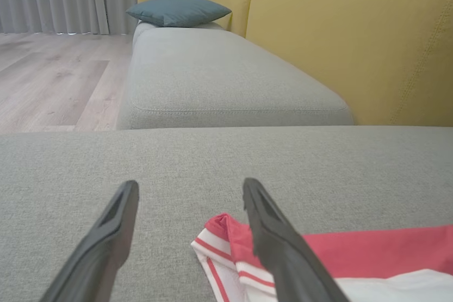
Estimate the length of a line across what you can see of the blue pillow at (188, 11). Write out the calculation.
Physical size ≈ 65.3 cm
Edge pixels: (126, 11), (231, 11)
Apparent size = 231 - 126 = 105 px
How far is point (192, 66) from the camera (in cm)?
71.8
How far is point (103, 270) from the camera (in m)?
0.07
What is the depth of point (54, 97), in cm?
146.6
